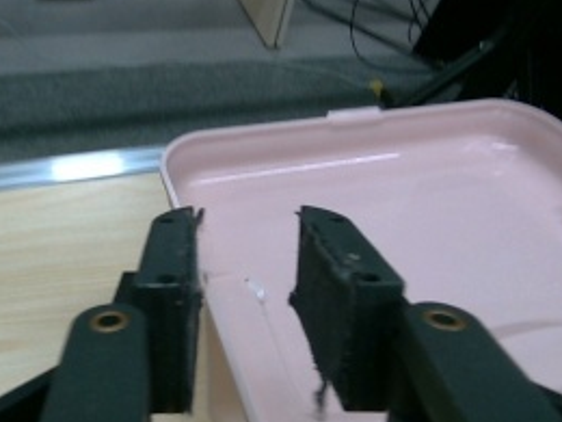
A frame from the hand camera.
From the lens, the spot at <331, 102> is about 152.0 centimetres away.
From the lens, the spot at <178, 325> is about 7.4 centimetres away.
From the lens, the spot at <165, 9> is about 167.9 centimetres away.
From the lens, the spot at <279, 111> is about 143.6 centimetres away.
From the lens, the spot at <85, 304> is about 25.8 centimetres away.
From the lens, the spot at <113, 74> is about 138.2 centimetres away.
